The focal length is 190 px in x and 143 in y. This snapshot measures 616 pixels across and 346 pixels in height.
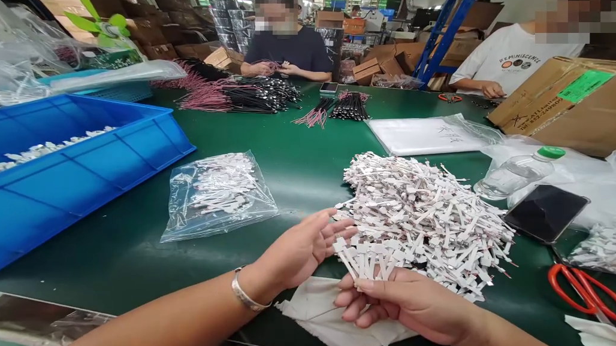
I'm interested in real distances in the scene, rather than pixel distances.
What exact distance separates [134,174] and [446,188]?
0.610m

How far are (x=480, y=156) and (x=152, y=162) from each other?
832 millimetres

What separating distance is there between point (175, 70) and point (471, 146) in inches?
39.36

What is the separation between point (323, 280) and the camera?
0.252 meters

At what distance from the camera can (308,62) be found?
41.96 inches

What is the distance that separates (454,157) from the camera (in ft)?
1.644

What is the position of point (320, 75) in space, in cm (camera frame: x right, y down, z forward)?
(7.0, -69.6, 103.0)

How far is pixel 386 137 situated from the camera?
54.7cm

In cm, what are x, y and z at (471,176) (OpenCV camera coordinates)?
(40.4, 1.3, 43.1)

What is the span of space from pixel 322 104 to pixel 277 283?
77.1 centimetres

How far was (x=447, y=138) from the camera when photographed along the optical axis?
0.542 m

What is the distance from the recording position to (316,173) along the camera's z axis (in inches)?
28.67

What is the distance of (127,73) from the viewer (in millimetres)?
676

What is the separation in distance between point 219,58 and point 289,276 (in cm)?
306.6

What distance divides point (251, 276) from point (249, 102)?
0.733 metres

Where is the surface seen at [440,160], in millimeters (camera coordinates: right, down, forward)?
(367, -47, 490)

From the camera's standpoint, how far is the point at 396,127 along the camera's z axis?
58.8cm

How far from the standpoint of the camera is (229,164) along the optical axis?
1.450ft
